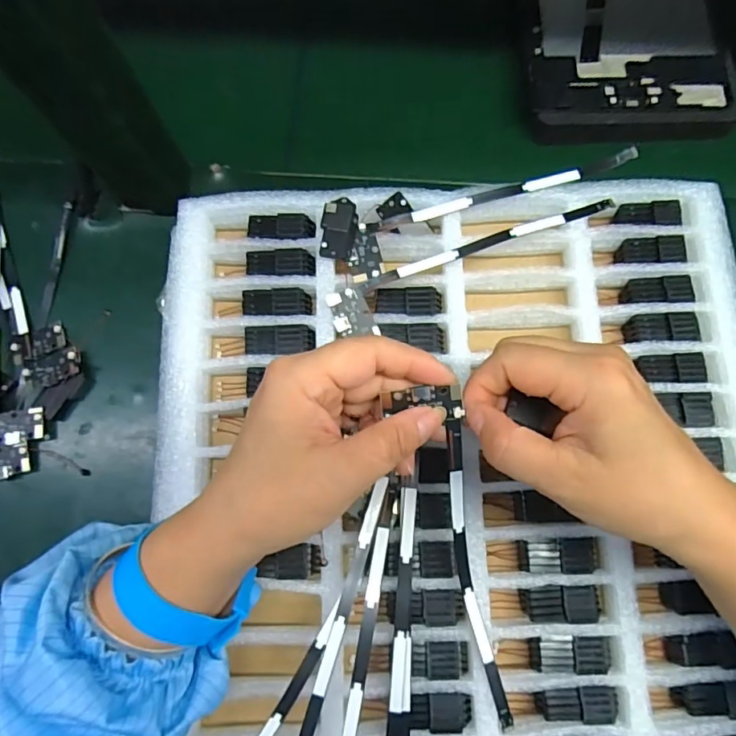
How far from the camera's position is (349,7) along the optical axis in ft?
1.843

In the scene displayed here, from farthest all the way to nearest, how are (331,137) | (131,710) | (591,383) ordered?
(331,137) → (131,710) → (591,383)

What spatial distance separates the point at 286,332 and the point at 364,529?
121mm

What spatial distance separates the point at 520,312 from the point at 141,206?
11.23 inches

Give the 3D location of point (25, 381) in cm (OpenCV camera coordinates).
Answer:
(-23.7, 0.9, 35.2)

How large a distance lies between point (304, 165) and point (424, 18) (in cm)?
29.9

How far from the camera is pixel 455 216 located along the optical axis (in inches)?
12.42

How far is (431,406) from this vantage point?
0.738ft

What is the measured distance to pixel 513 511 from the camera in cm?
30.0

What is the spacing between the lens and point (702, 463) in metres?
0.203

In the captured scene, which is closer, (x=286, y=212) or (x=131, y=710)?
(x=131, y=710)

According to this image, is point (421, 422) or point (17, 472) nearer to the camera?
point (421, 422)

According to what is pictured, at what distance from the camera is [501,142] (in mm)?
444

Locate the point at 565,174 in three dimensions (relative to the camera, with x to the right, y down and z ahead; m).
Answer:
(0.123, -0.121, 0.318)

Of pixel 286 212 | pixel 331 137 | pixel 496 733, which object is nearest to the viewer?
pixel 496 733

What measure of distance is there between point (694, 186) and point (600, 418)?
21.8cm

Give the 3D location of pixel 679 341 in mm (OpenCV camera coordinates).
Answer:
(183, -15, 299)

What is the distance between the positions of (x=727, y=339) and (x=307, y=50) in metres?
0.381

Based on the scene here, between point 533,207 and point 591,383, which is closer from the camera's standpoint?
point 591,383

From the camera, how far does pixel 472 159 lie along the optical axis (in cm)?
44.5

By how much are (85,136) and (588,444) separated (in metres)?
0.309

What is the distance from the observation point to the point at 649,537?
0.198 m

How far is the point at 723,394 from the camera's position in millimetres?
294
